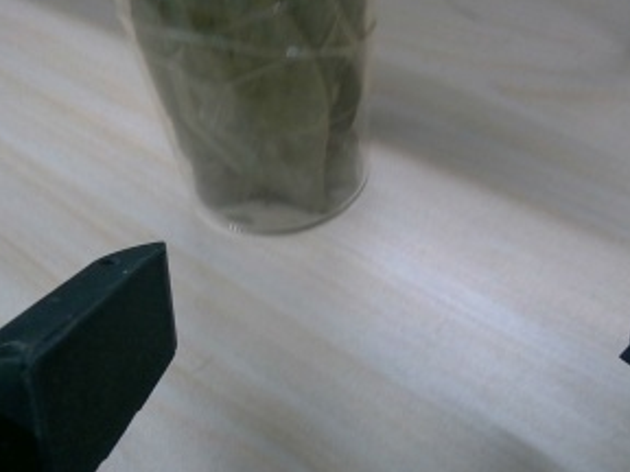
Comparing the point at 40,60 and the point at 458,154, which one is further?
the point at 40,60

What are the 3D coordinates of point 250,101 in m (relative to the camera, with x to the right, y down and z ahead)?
(-0.015, -0.033, 0.117)

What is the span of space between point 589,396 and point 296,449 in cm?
7.5

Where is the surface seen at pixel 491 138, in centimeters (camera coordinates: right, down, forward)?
(6.8, -3.7, 17.7)

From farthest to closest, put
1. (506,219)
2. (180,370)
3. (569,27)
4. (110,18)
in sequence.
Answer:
1. (110,18)
2. (569,27)
3. (506,219)
4. (180,370)

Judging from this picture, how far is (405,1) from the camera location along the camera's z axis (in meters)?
0.246

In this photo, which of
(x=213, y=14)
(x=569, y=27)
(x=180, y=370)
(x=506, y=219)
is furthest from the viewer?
(x=569, y=27)

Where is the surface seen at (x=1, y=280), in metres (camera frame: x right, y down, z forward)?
(-0.094, 0.013, 0.152)

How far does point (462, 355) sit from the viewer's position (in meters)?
0.125

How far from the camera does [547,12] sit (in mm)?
232

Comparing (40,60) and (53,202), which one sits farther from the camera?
(40,60)

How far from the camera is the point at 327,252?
150mm

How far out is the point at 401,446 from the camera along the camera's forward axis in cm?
11.3

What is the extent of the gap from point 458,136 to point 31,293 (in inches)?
6.00

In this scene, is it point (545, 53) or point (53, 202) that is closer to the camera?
point (53, 202)

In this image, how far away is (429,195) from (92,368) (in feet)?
0.396

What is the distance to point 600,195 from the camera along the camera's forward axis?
0.156 meters

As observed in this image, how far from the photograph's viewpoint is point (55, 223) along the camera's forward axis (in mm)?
164

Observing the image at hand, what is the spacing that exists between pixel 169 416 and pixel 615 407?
0.112 meters

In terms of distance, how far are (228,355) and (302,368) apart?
2.0 centimetres

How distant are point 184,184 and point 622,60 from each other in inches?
7.84

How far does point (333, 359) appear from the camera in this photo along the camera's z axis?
0.128 m

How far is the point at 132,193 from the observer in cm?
17.1
